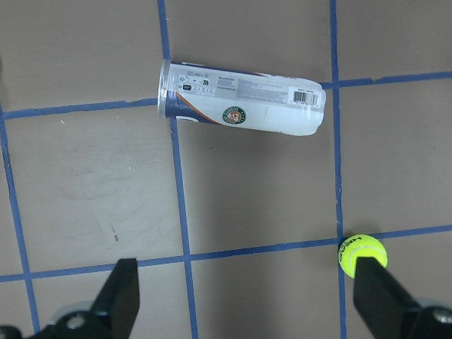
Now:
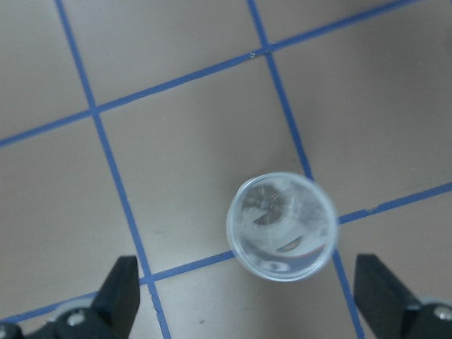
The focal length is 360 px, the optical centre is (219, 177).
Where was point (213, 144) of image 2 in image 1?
out of view
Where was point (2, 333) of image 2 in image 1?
on the gripper
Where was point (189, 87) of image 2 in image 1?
out of view
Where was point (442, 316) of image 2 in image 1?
on the gripper
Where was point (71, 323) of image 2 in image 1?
on the gripper
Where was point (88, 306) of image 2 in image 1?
on the gripper
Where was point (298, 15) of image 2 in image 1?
out of view
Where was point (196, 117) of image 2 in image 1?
out of view
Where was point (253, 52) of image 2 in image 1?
out of view
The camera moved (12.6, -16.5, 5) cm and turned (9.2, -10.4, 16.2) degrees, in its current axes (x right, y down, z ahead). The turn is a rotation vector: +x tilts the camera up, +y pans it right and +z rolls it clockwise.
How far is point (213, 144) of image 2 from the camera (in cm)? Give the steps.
In image 1: out of view, so can't triangulate
Depth ≈ 46.8 cm
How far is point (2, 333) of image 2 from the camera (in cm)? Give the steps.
In image 1: it moves with the camera, so can't triangulate
Depth ≈ 9.4 cm
